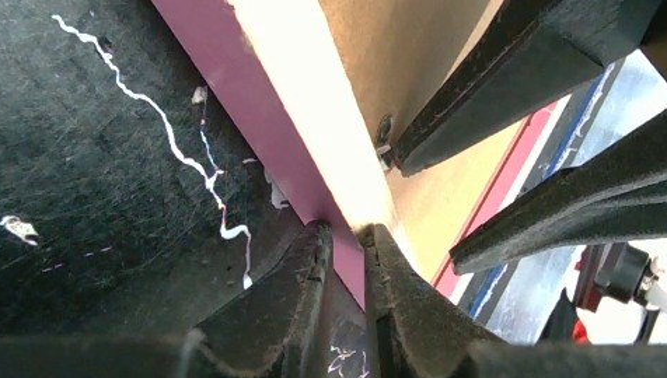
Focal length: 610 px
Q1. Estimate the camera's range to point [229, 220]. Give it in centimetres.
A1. The camera is 13.3 centimetres from point [229, 220].

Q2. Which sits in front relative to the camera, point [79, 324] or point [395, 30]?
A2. Point [79, 324] is the nearer one.

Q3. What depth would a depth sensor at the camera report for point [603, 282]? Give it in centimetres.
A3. Maybe 113.7 centimetres.

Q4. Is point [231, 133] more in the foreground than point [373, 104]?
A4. Yes

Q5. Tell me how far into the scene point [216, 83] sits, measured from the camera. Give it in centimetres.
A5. Roughly 10.4 centimetres from the viewpoint.

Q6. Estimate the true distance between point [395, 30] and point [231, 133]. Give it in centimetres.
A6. 5.3 centimetres

